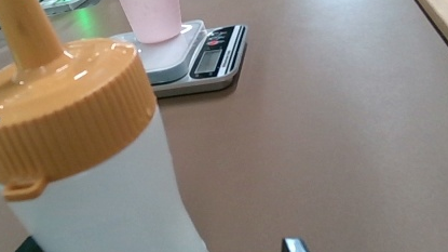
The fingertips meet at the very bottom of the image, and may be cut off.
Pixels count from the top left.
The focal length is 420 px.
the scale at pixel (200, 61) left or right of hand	right
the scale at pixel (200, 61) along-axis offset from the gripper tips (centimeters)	30
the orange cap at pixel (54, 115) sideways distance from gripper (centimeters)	left: 2
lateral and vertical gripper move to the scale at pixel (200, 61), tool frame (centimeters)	right: 2 / up: 6
